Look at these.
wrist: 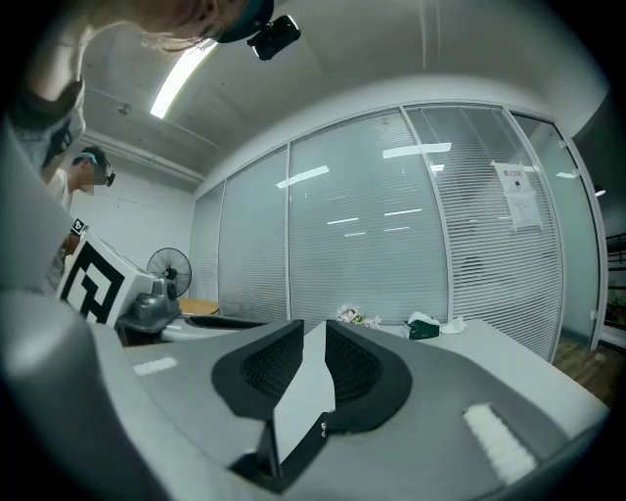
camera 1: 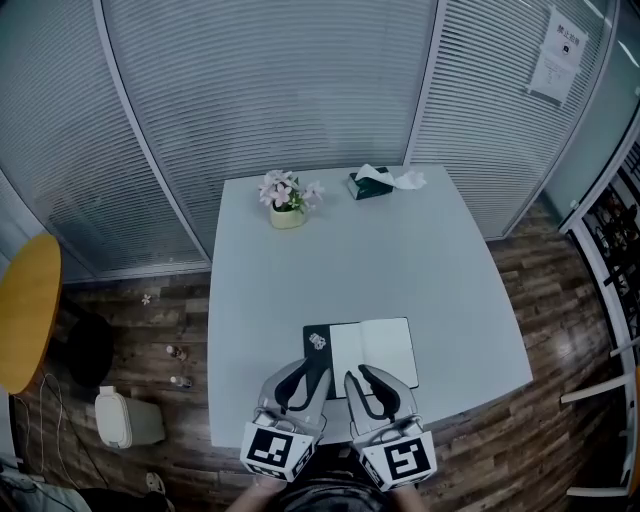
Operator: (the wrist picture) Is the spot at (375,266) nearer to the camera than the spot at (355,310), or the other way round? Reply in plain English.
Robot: Looking at the spot at (355,310) and the spot at (375,266), what sits nearer the lens is the spot at (355,310).
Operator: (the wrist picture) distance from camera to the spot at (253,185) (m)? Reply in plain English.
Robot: The camera sees the spot at (253,185) at a depth of 1.39 m.
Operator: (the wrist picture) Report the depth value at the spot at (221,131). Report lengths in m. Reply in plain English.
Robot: The camera's distance to the spot at (221,131) comes out to 1.79 m.
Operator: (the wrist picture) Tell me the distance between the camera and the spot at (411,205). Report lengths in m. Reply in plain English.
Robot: The camera is separated from the spot at (411,205) by 0.76 m.
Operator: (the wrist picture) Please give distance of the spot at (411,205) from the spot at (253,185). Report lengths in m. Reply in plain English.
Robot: A string stretched from the spot at (411,205) to the spot at (253,185) would measure 1.42 m.
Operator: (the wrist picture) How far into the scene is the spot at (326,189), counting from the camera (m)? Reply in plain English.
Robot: The camera sees the spot at (326,189) at a depth of 1.02 m.
